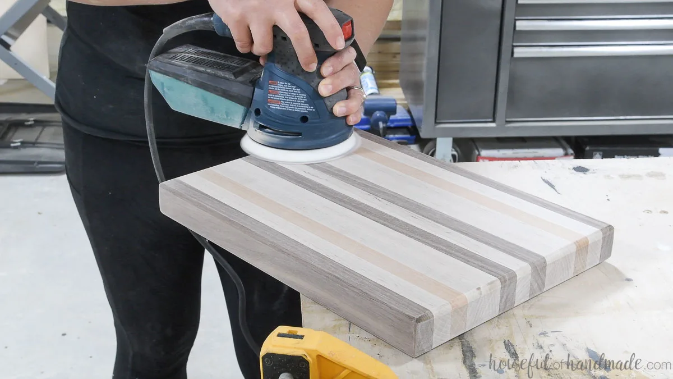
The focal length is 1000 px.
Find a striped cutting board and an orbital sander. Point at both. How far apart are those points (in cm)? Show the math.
Striped cutting board: at (391, 237), depth ≈ 97.7 cm
Orbital sander: at (258, 91), depth ≈ 111.4 cm
Difference in the image plane ≈ 21.1 cm
Depth difference = 111.4 - 97.7 = 13.7 cm
Straight-line distance = √(difference in the image plane² + depth difference²) = √(21.1² + 13.7²) = 25.2 cm
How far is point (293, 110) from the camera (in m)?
1.106
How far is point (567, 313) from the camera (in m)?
0.952
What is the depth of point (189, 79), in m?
1.122
